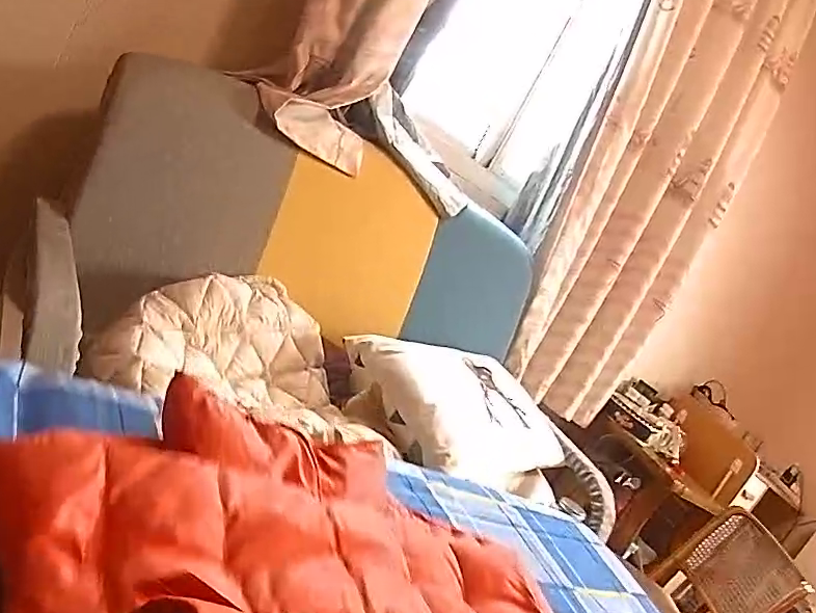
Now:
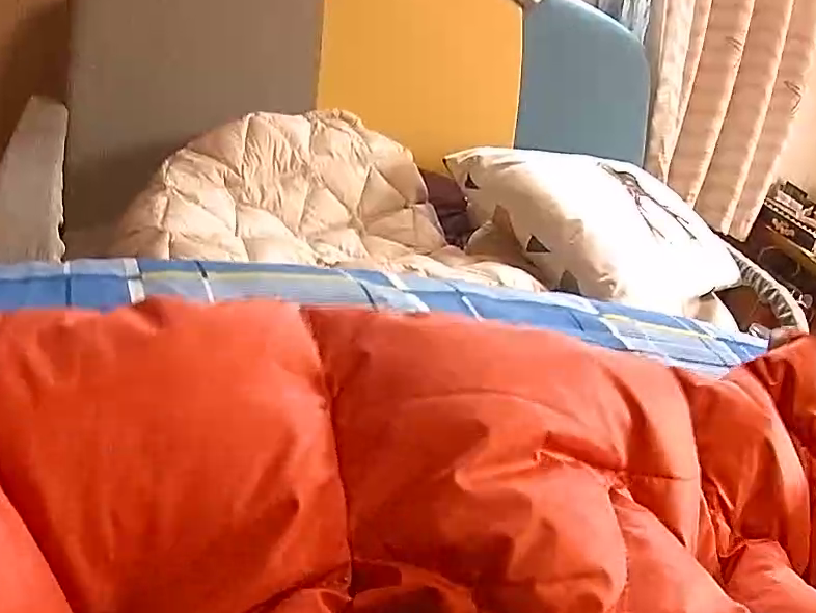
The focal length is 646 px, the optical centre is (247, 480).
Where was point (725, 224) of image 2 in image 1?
[569, 412]
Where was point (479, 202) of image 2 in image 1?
[361, 375]
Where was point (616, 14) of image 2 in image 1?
[518, 227]
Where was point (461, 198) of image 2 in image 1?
[348, 369]
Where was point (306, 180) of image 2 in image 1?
[239, 336]
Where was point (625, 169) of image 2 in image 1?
[484, 364]
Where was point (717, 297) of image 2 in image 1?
[541, 473]
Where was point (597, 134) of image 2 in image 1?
[473, 325]
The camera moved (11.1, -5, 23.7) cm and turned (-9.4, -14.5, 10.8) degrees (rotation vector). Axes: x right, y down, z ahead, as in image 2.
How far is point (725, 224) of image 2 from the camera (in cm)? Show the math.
Match in image 1: (569, 412)
Lens distortion: too large to triangulate
Estimated depth: about 125.0 cm
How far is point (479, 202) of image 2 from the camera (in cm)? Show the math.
Match in image 1: (361, 375)
Lens distortion: too large to triangulate
Estimated depth: about 79.0 cm
